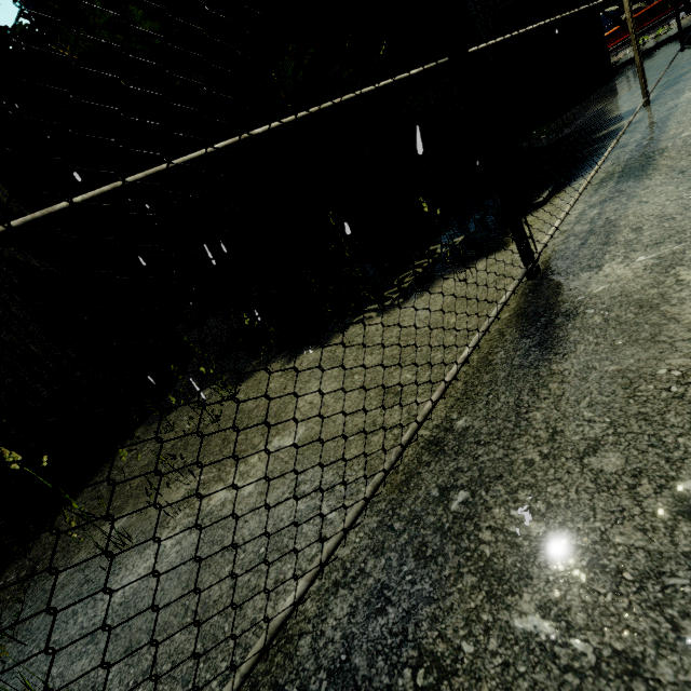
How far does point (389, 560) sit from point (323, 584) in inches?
11.2

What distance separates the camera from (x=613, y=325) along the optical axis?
1703 mm

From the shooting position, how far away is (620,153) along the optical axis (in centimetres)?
392

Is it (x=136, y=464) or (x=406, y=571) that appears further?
(x=136, y=464)

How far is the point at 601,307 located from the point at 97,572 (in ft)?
11.4

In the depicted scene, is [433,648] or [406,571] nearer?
[433,648]

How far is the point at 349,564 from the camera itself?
136 cm

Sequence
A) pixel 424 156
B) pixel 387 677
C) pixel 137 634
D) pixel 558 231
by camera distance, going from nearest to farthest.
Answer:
pixel 387 677 → pixel 137 634 → pixel 558 231 → pixel 424 156

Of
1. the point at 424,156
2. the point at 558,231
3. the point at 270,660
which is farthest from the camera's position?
the point at 424,156

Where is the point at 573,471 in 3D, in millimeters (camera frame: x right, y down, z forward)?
(803, 442, 1215)

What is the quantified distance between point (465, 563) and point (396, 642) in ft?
1.04

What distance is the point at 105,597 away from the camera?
200 centimetres

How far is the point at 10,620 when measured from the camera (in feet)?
7.72

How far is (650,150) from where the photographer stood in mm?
3496

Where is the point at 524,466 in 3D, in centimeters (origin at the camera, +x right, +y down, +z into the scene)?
(68, 46, 132)

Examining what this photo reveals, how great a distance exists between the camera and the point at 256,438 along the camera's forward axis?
2701 mm

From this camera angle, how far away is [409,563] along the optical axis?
123 cm

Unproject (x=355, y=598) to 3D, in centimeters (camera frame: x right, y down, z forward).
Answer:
(4, 90, 123)

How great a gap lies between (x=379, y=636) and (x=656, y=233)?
2733mm

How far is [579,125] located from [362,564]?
8761mm

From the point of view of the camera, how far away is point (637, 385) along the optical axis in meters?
1.36

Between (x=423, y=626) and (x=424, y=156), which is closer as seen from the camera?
(x=423, y=626)

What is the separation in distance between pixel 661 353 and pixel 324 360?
2.45 meters
